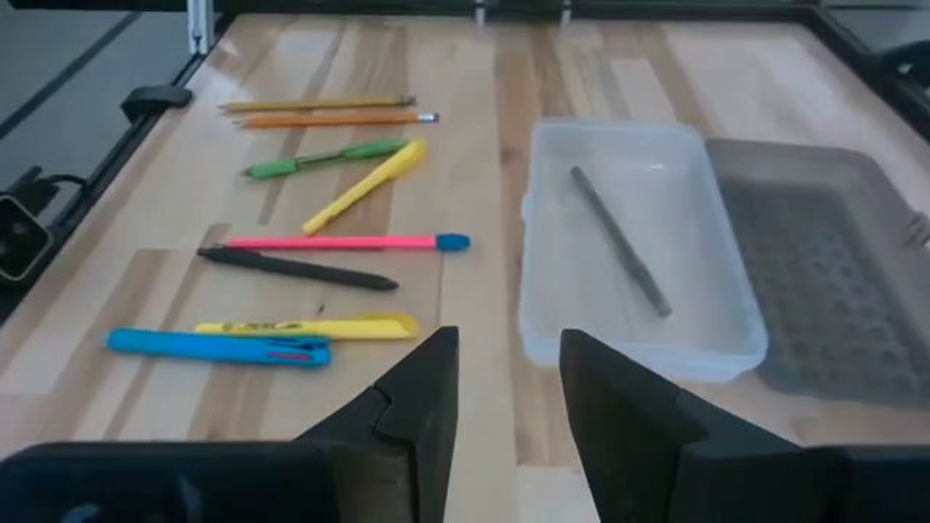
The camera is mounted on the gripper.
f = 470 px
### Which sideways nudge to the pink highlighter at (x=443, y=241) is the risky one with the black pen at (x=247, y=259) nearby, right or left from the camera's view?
left

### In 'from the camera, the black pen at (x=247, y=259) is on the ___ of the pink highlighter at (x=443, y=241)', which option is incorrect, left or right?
right

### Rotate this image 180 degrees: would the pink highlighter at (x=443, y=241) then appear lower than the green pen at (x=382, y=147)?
no

